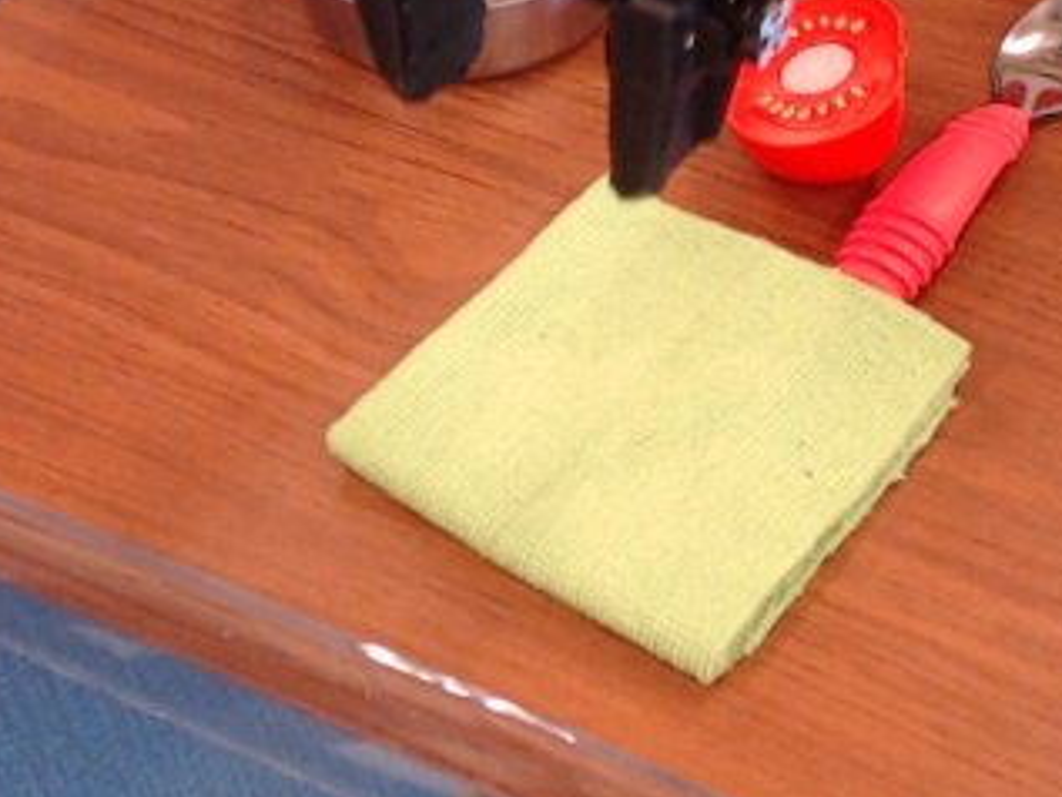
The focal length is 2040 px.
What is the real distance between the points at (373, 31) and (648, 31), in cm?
7.0
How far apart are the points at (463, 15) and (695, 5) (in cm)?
7.8
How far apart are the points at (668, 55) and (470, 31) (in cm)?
7.5
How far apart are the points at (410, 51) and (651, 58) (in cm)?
6.5
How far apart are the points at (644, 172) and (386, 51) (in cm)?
6.1
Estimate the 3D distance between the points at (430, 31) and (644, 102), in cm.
6.0
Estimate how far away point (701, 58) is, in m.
0.362
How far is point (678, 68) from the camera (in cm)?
35.8
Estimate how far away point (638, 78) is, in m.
0.364
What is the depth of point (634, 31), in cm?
35.7
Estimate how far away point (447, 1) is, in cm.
40.5
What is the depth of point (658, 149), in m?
0.373
